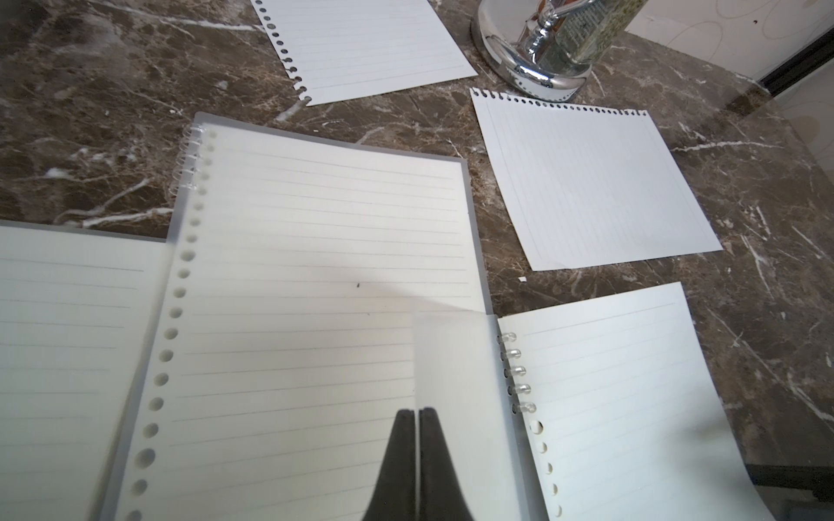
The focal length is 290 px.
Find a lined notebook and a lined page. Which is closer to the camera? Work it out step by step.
Lined notebook: pixel (325, 241), depth ≈ 18.1 cm
Lined page: pixel (354, 47), depth ≈ 26.0 cm
Compare the depths: 18.1 < 26.0
Answer: lined notebook
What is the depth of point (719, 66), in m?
0.495
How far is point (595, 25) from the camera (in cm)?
28.0
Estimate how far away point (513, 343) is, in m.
0.187
